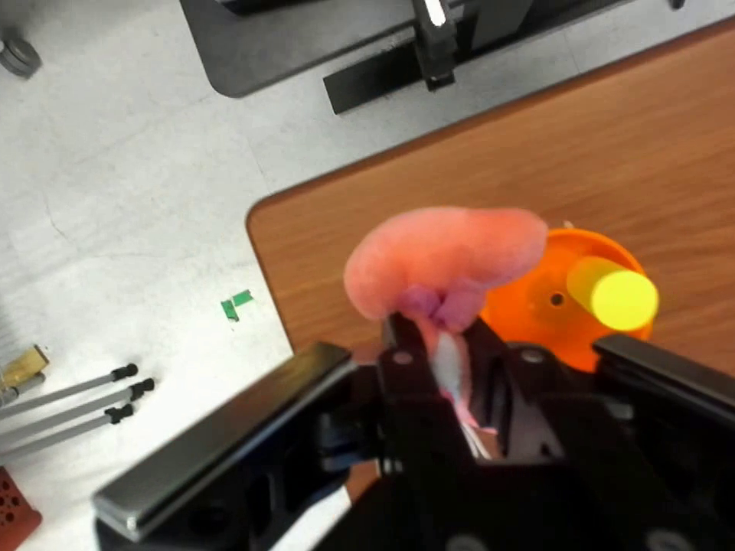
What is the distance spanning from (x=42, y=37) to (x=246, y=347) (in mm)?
765

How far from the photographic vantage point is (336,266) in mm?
374

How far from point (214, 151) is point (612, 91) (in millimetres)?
913

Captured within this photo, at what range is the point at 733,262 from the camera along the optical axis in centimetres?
34.2

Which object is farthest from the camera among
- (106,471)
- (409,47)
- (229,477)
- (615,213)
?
(106,471)

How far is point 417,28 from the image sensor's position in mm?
373

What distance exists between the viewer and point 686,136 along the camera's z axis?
0.33m

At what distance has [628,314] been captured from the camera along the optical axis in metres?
0.27

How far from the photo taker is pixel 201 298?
119.3 centimetres

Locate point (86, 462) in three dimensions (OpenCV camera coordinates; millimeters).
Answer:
(-681, 455, 1327)

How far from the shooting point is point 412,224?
17.6 cm

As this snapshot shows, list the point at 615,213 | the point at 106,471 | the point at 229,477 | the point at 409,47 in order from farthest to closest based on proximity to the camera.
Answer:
the point at 106,471 > the point at 409,47 > the point at 615,213 > the point at 229,477

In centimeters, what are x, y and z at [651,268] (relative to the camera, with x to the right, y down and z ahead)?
(17.1, -0.4, 34.9)

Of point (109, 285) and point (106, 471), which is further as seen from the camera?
point (106, 471)

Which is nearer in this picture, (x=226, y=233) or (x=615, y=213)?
(x=615, y=213)

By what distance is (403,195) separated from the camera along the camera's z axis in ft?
1.18

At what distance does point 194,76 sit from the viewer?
108.6 cm

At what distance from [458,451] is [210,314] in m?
1.17

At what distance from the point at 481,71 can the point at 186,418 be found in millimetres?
967

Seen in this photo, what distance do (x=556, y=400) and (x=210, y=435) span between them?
63mm

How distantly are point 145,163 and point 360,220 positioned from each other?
919mm

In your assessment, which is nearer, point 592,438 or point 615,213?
point 592,438

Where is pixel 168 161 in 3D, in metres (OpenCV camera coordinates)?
(-0.409, -0.233, 1.132)
